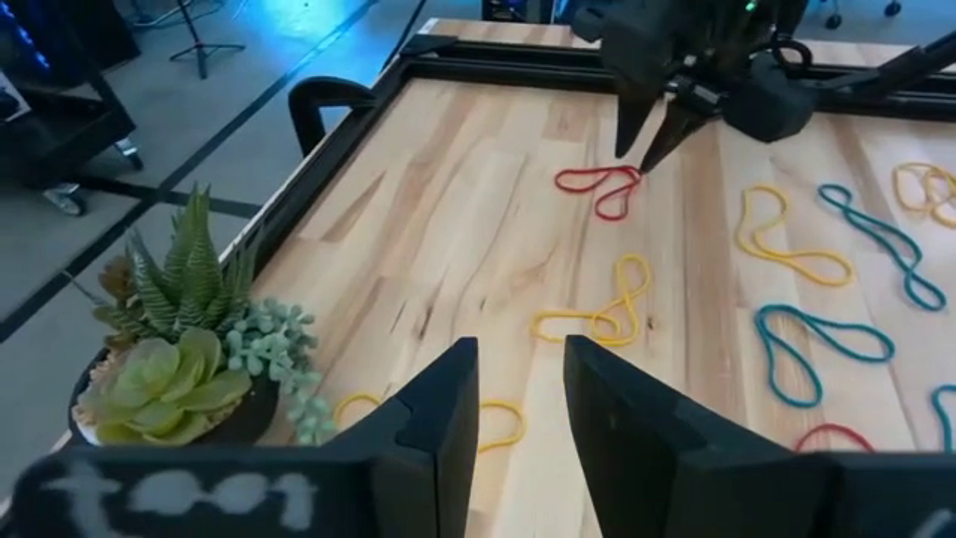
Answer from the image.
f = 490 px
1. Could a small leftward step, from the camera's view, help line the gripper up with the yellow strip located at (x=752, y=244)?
no
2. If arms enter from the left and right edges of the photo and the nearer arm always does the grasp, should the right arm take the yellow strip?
yes
